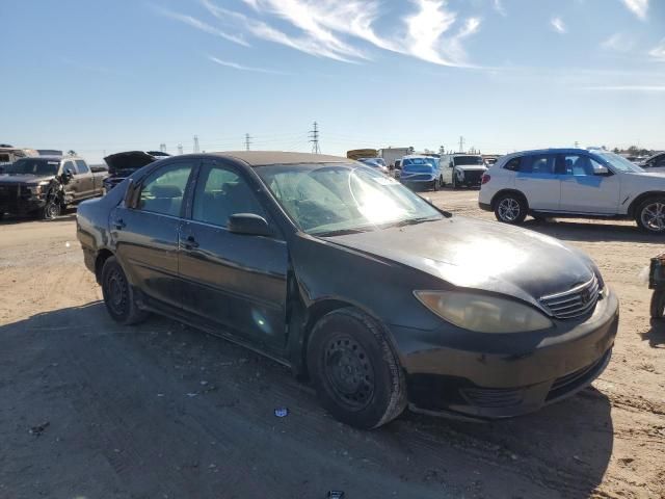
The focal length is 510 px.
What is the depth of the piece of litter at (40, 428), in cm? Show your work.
Endpoints: (29, 433), (50, 423)
Physical span ≈ 14.0 cm
Span in the image = √((50 − 29)² + (433 − 423)²) = 23 px
Depth = focal length × physical span ÷ span in the image = 510 × 14.0 ÷ 23 = 310.4 cm
